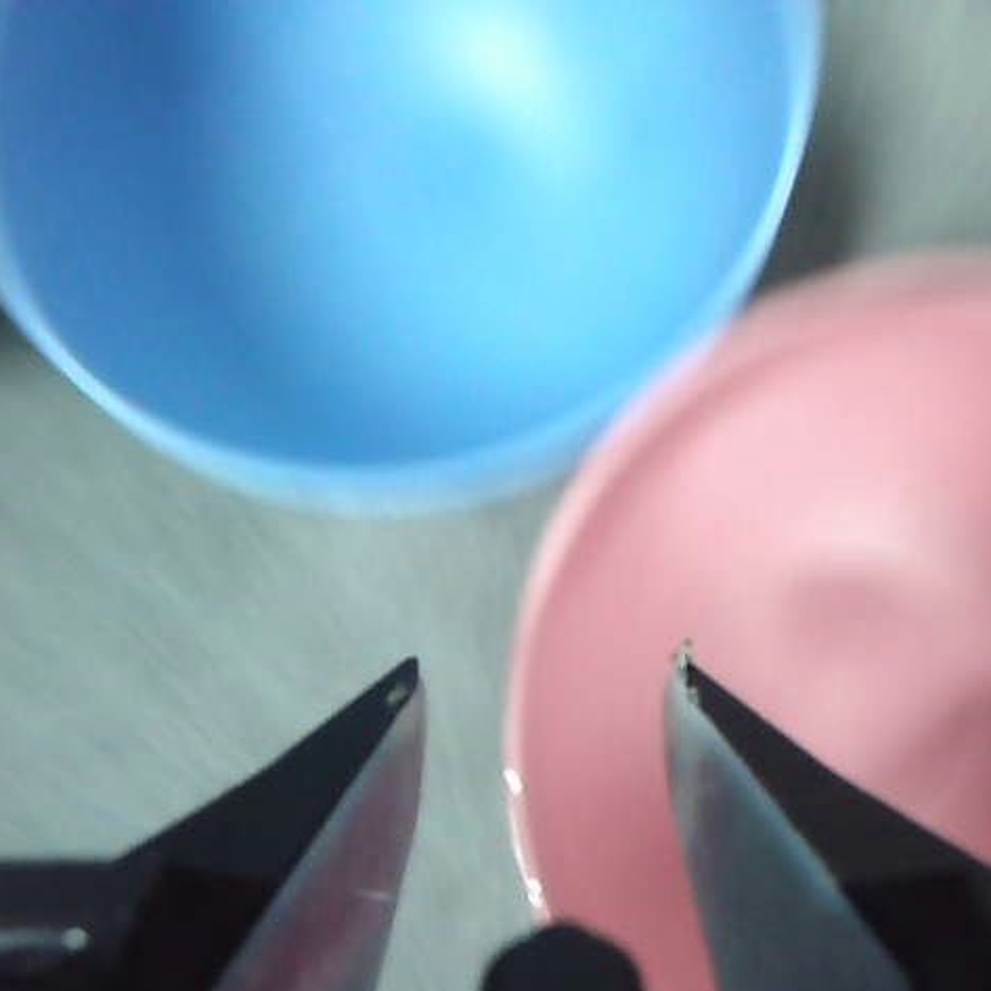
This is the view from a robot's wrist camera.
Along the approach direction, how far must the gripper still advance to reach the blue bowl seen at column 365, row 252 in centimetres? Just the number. 11.7
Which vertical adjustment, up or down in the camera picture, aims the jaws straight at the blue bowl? up
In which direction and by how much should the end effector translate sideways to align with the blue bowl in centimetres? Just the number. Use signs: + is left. 4.3
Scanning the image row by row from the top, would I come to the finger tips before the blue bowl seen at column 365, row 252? no
